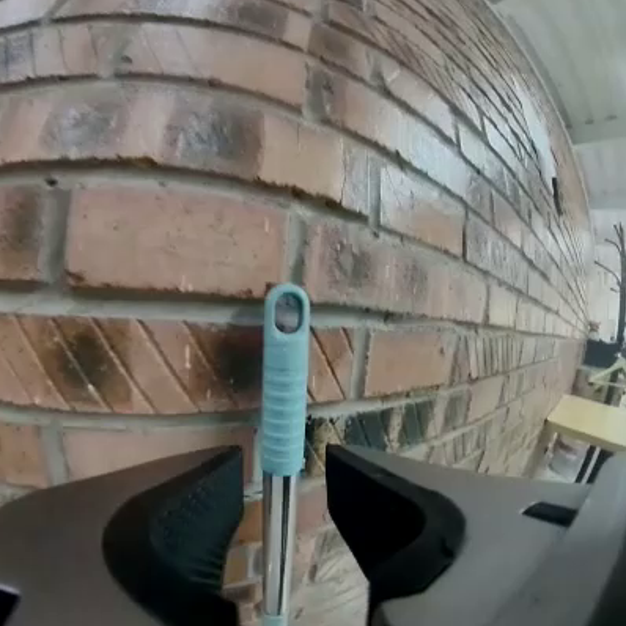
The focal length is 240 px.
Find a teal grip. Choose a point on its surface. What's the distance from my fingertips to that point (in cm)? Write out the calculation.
Where the fingertips would meet: at (308, 435), depth ≈ 11.0 cm
Teal grip: at (287, 351), depth ≈ 11.6 cm
Forward = object depth - fingertip depth = 11.6 - 11.0 = 0.6 cm
Right of the fingertips ≈ -1.1 cm
Down from the fingertips ≈ -4.1 cm
Distance = √(forward² + right² + down²) = √(0.6² + (-1.1)² + (-4.1)²) = 4.3 cm
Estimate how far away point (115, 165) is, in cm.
8.5
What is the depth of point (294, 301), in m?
0.111
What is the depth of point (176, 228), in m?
0.103
